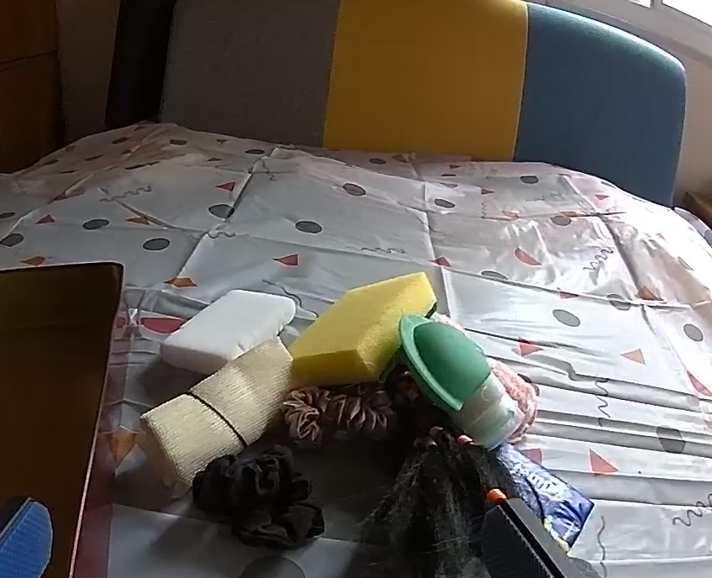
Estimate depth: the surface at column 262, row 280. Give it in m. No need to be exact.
0.45
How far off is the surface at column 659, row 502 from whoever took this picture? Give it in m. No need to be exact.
0.29
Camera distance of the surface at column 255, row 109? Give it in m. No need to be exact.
1.01
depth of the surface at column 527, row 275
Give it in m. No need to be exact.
0.56
